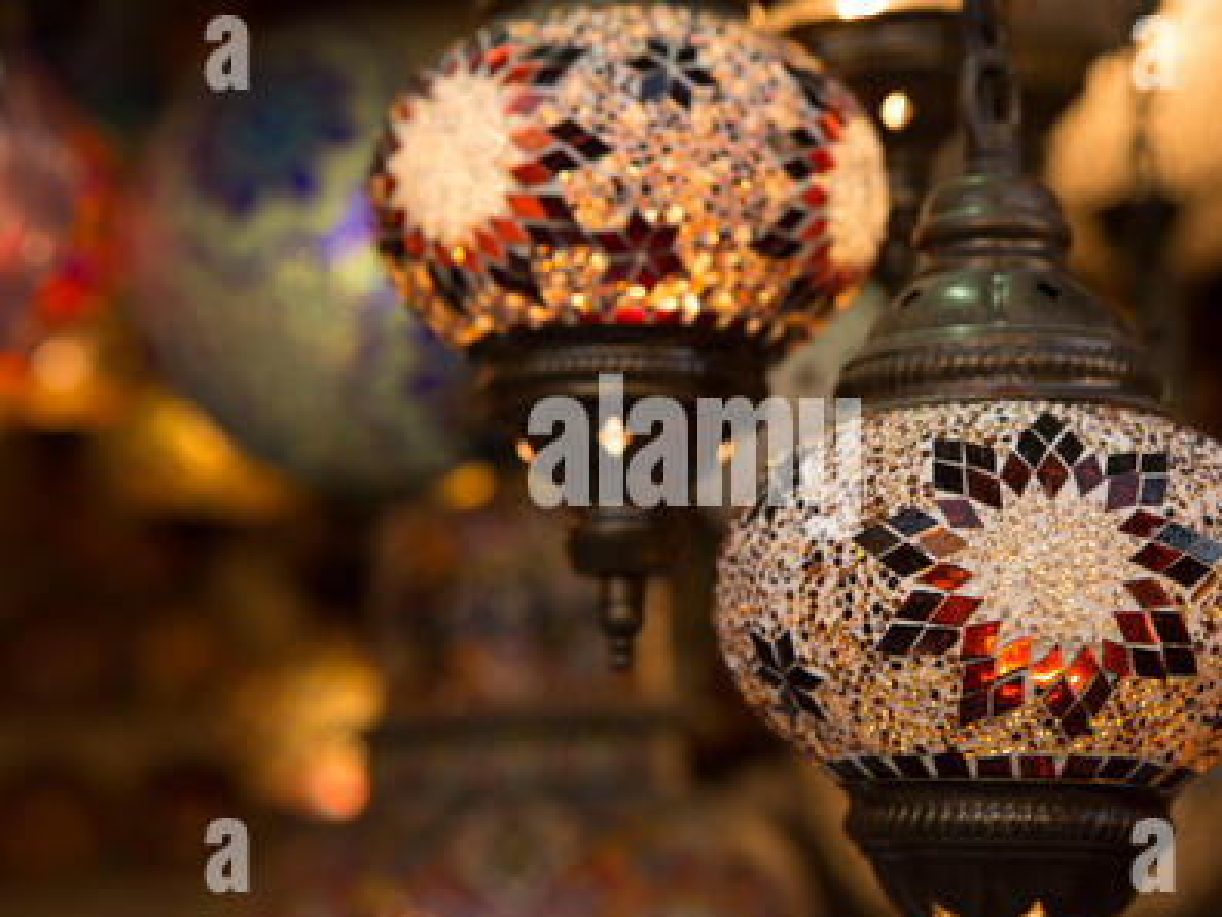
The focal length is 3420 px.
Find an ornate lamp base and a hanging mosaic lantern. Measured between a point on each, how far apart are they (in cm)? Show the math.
Ornate lamp base: pixel (1001, 847), depth: about 96.2 cm
Hanging mosaic lantern: pixel (294, 273), depth: about 157.6 cm
Offset in the image plane: about 33.7 cm
Depth offset = 157.6 - 96.2 = 61.4 cm
Total distance = sqrt(offset in the image plane^2 + depth offset^2) = sqrt(33.7^2 + 61.4^2) = 70.0 cm
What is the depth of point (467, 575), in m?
1.731
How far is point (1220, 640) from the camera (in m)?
0.944
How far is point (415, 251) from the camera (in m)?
1.043
